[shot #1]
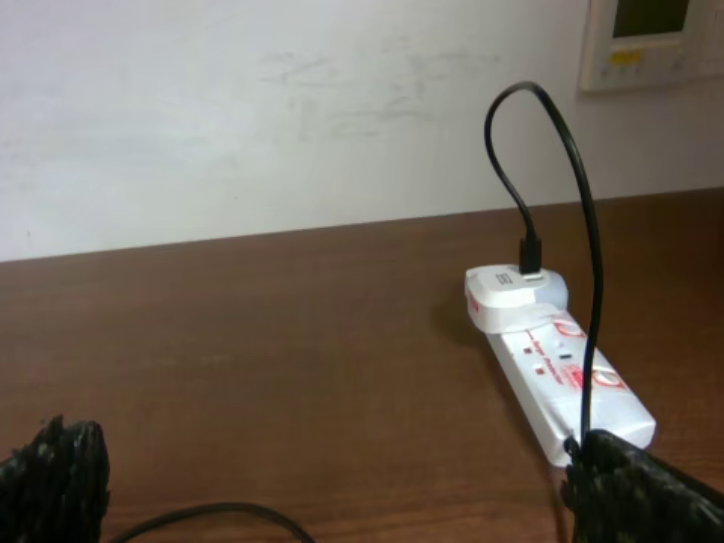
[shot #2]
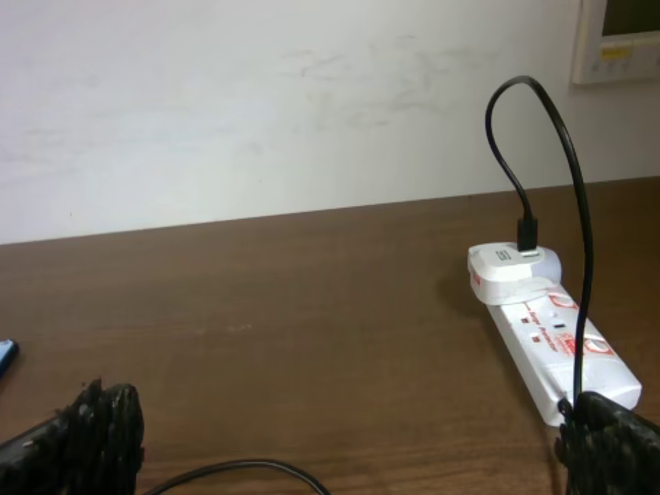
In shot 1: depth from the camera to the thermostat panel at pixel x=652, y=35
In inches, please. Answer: 21.7
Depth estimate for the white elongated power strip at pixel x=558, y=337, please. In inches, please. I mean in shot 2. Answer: 12.4
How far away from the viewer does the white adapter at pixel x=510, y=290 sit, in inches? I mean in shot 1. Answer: 14.3
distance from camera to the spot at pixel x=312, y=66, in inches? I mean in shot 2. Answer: 21.5
